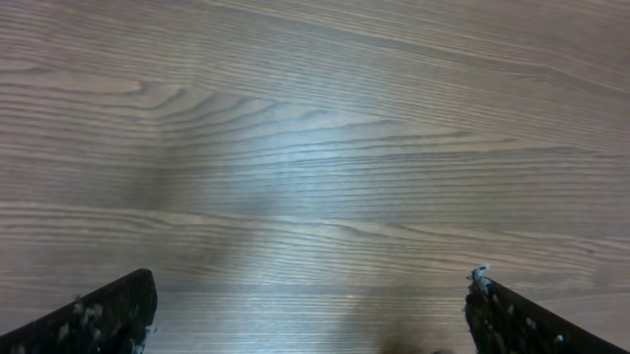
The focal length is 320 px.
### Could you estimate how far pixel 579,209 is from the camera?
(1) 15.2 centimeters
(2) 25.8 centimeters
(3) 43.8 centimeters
(3) 43.8 centimeters

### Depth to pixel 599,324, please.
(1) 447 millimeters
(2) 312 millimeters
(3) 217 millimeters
(1) 447 millimeters

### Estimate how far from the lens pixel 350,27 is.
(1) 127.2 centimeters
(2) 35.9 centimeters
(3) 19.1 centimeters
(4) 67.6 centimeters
(2) 35.9 centimeters

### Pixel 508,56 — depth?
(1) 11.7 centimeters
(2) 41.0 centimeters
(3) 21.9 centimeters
(2) 41.0 centimeters

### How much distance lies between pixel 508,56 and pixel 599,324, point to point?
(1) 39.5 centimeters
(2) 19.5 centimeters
(1) 39.5 centimeters

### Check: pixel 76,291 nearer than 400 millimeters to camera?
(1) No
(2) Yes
(2) Yes

